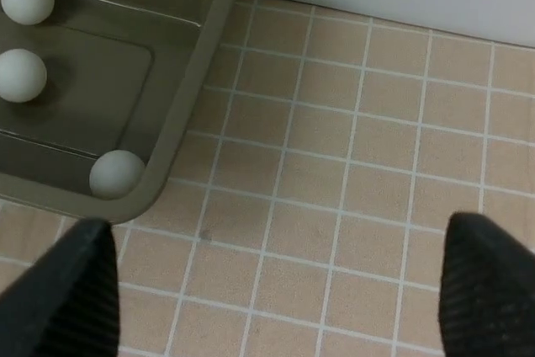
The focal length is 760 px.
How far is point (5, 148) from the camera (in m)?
0.57
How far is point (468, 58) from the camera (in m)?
0.59
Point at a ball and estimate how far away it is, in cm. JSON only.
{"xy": [18, 71], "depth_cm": 55.8}
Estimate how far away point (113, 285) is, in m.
0.11
